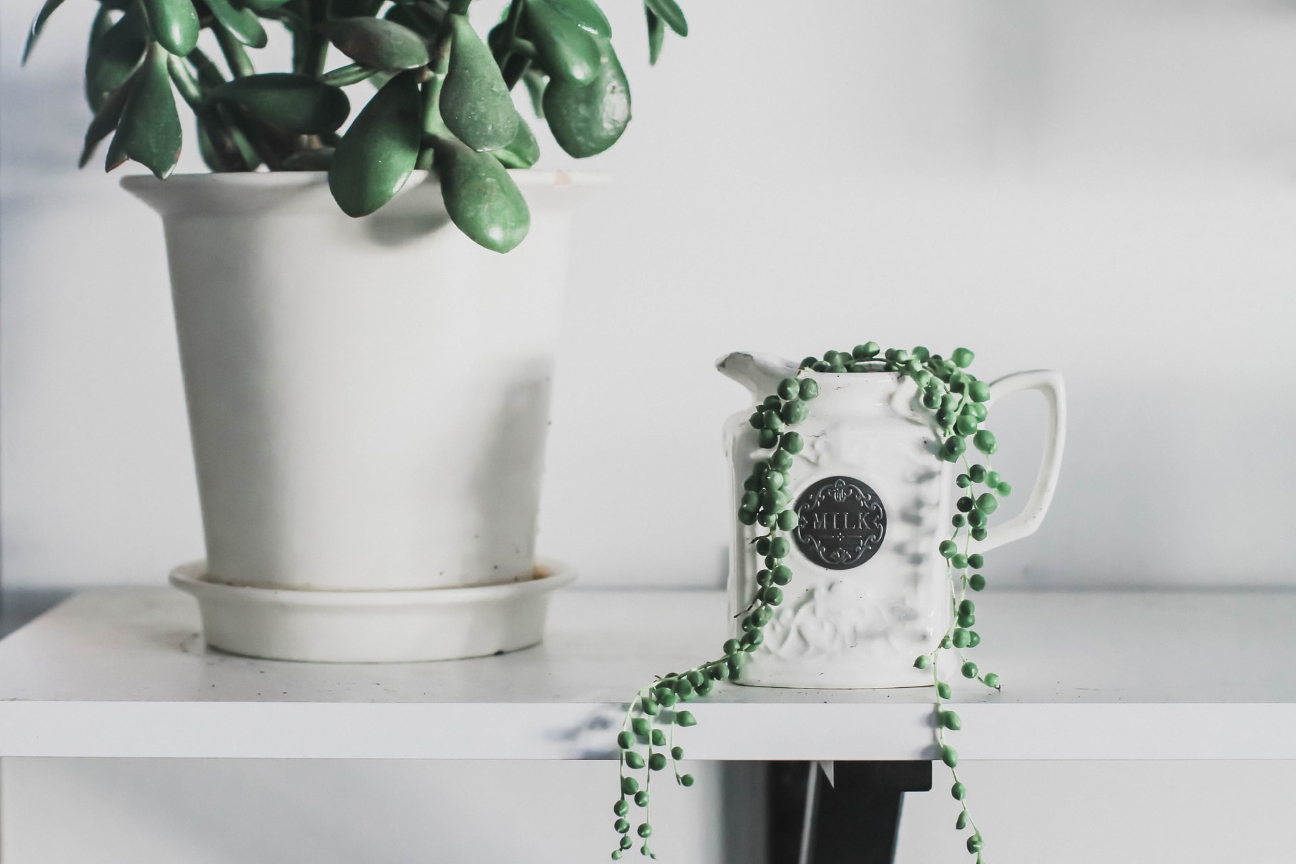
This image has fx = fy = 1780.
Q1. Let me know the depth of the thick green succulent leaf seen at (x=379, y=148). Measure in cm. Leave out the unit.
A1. 60.9

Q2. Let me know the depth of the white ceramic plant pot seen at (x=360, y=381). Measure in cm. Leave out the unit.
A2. 64.6

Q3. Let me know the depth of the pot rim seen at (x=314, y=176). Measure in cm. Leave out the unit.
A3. 63.3

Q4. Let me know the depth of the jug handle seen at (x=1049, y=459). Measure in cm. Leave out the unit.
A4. 63.4

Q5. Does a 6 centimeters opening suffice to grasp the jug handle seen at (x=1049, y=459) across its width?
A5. Yes.

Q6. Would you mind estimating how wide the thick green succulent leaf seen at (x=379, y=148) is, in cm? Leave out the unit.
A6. 2.6

